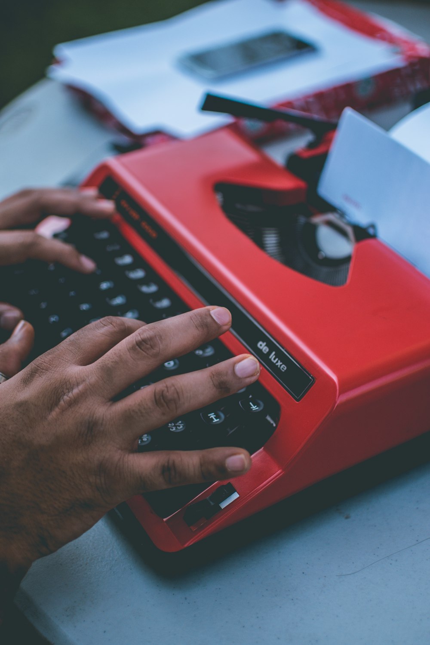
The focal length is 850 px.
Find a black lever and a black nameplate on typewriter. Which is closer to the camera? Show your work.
Black lever: at (266, 114), depth ≈ 65.2 cm
Black nameplate on typewriter: at (212, 293), depth ≈ 57.4 cm
Depths: 57.4 < 65.2
Closer to the camera: black nameplate on typewriter
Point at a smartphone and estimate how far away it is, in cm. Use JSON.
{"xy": [245, 54], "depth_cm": 85.3}
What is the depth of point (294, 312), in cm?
53.7
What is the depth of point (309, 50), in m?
0.846
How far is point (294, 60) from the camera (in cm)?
84.4
